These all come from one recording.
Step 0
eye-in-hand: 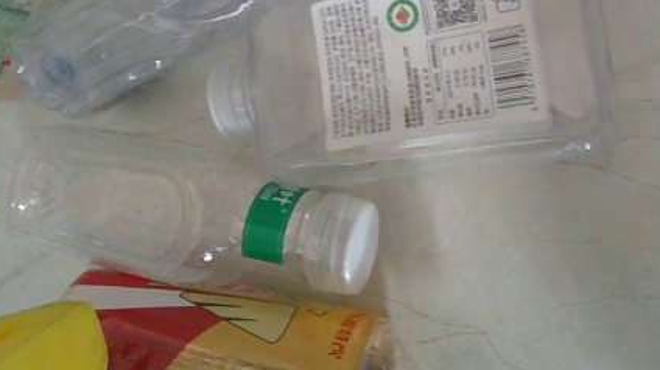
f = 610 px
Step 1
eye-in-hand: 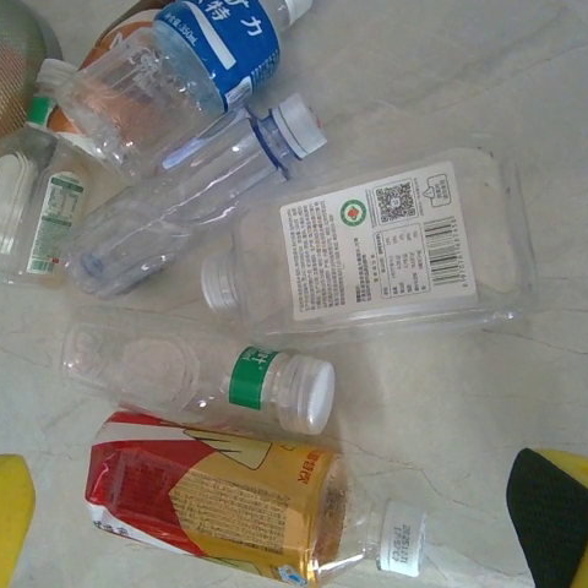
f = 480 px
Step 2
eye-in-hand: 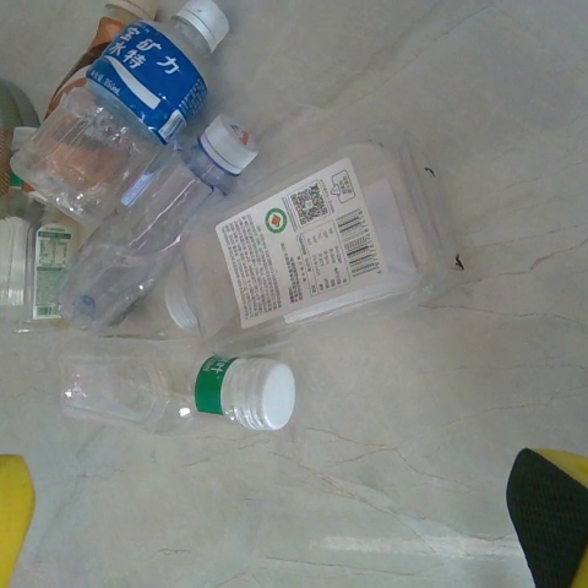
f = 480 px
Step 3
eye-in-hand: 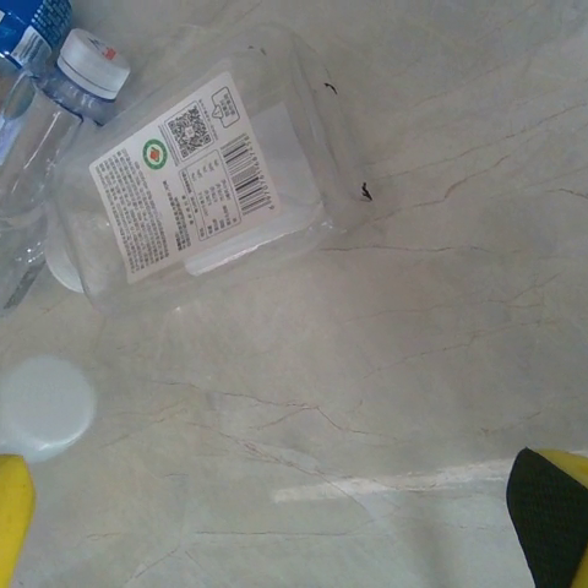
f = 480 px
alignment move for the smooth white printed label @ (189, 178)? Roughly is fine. 3 cm left and 3 cm up, roughly.
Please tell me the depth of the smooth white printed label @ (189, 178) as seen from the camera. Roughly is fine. Approximately 20 cm.
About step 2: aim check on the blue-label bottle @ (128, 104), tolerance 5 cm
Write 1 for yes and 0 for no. 0
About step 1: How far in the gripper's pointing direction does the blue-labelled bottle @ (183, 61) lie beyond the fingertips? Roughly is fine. 22 cm ahead.
